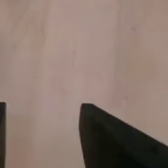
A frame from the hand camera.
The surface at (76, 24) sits 21.1 cm from the camera.
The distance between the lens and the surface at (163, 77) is 21.5 cm.
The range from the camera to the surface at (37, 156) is 18.9 cm.
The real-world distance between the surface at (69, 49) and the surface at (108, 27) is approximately 3.1 cm.
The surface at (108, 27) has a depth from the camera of 21.4 cm.
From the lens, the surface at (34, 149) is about 18.9 cm away.
